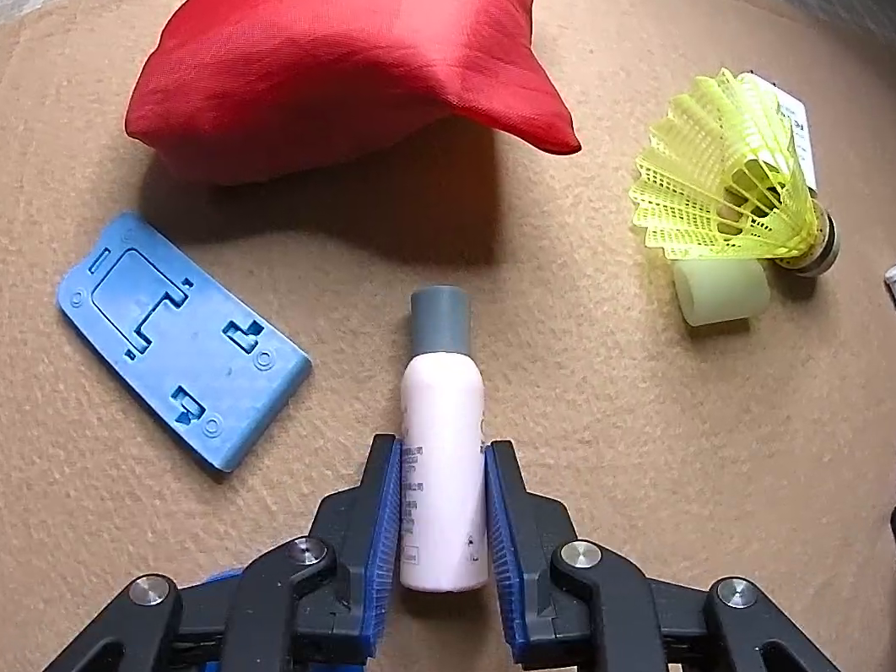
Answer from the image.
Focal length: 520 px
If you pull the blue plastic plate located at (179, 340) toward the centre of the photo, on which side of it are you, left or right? Right.
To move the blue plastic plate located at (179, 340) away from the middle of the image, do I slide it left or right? Left.
